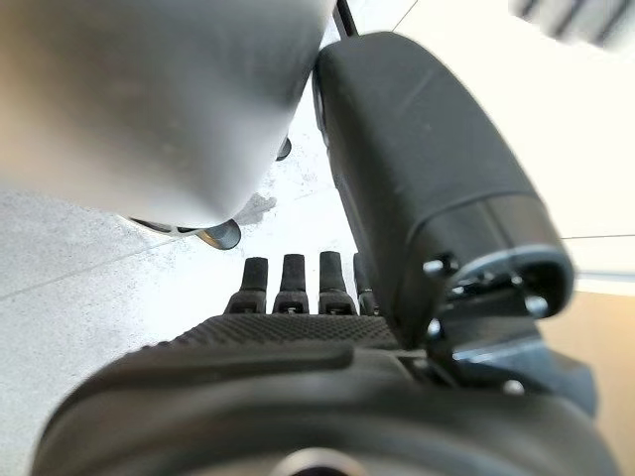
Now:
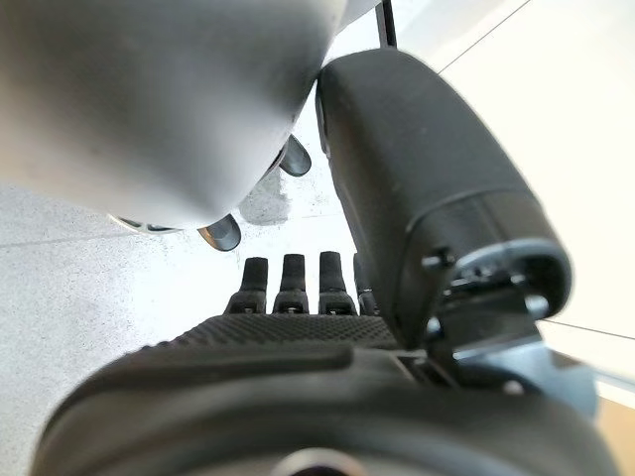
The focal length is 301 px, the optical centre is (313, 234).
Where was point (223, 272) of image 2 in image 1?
[232, 269]
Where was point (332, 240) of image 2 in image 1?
[329, 214]
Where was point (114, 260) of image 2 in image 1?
[122, 283]
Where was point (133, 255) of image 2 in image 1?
[139, 274]
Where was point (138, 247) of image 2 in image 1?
[142, 265]
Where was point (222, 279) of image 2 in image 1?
[233, 276]
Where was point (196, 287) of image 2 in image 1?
[210, 290]
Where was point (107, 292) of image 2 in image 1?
[124, 315]
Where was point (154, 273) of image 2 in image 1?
[165, 286]
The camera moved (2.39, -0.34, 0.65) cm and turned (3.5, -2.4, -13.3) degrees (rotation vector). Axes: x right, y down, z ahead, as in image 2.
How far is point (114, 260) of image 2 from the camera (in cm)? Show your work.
Same point in image 1: (122, 283)
Lens distortion: small
With the camera's turn undone = (122, 283) rotated by (-3.5, 2.4, 13.3) degrees = (130, 257)
Parallax in x = 130 − 114 = 16 px
Pixels from centre = 130 − 313 = -183 px
Depth = (focal length × move right − pixels from centre × move ahead) ÷ parallax = (301 × 2.39 − (-183) × 0.65) ÷ 16 = (719.39 − (-118.95)) ÷ 16 = 838.34 ÷ 16 = 52.4 cm
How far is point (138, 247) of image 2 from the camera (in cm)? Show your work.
Same point in image 1: (142, 265)
Lens distortion: small
With the camera's turn undone = (142, 265) rotated by (-3.5, 2.4, 13.3) degrees = (153, 244)
Parallax in x = 153 − 138 = 15 px
Pixels from centre = 153 − 313 = -160 px
Depth = (focal length × move right − pixels from centre × move ahead) ÷ parallax = (301 × 2.39 − (-160) × 0.65) ÷ 15 = (719.39 − (-104)) ÷ 15 = 823.39 ÷ 15 = 54.9 cm
